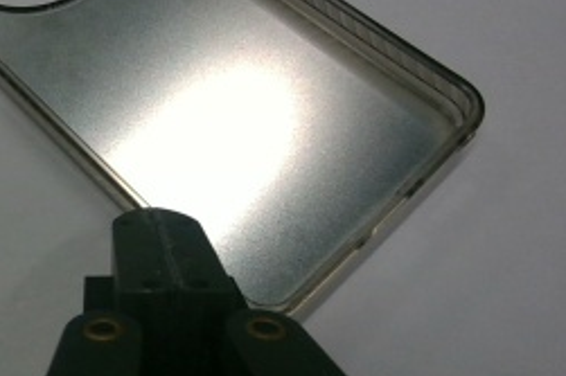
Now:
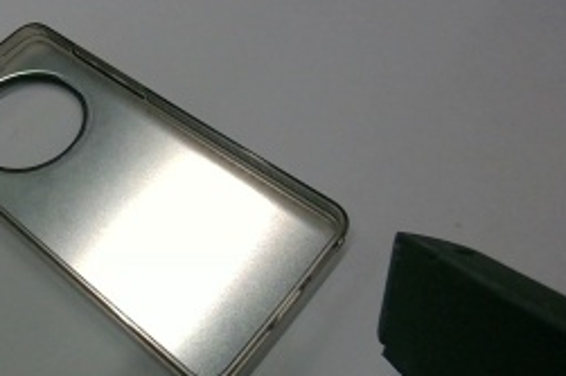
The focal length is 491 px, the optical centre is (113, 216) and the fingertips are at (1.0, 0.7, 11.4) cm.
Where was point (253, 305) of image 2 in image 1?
[330, 213]
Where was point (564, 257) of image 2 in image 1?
out of view
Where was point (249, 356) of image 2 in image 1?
[326, 279]
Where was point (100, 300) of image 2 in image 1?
[116, 184]
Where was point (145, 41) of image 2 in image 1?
out of view
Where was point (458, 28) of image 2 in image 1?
out of view
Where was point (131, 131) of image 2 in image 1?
out of view
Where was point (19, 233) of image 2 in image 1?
[12, 89]
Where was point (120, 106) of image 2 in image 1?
out of view
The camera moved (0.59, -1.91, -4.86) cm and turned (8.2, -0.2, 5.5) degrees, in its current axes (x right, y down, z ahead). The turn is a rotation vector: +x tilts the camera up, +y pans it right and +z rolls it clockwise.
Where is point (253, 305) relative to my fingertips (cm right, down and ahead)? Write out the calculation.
In image 1: (330, 213)
Lens distortion: small
Corrected for the turn = (330, 213) rotated by (-8.2, 0.2, -5.5) degrees = (336, 262)
Shift in x = 336 - 253 = 83 px
Pixels from centre = 336 - 113 = 223 px
Depth = (focal length * move right - pixels from centre * move ahead) / shift = (491 * 0.59 - 223 * (-4.86)) / 83 = (289.69 - (-1083.78)) / 83 = 1373.47 / 83 = 16.5 cm
Right of the camera = (x - centre x) * depth / focal length = (253 - 113) * 16.5 / 491 = 4.7 cm
Down from the camera = (y - centre y) * depth / focal length = (305 - 216) * 16.5 / 491 = 3.0 cm
From the fingertips = (right, down, depth) - fingertips = (4.7, 3.0, 16.5) - (1.0, 0.7, 11.4) = (3.7, 2.3, 5.1) cm
Between the fingers? no
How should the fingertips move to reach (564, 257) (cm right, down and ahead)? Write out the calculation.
In image 1: out of view, so can't triangulate
Depth: about 16.1 cm
Right of the camera: about 15.0 cm
Down from the camera: about 1.4 cm
From the fingertips = (right, down, depth) - fingertips = (15.0, 1.4, 16.1) - (1.0, 0.7, 11.4) = (14.0, 0.7, 4.7) cm
Between the fingers? no
